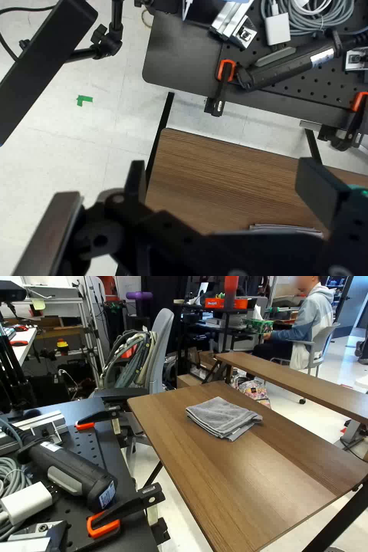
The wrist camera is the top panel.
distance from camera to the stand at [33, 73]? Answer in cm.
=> 31.8 cm
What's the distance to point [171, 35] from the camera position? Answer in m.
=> 0.559 m
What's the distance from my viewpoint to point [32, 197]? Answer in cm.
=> 145.4 cm
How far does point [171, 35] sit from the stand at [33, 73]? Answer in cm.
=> 31.1 cm
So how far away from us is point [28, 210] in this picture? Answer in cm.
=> 146.7 cm
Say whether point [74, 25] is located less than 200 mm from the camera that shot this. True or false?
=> false
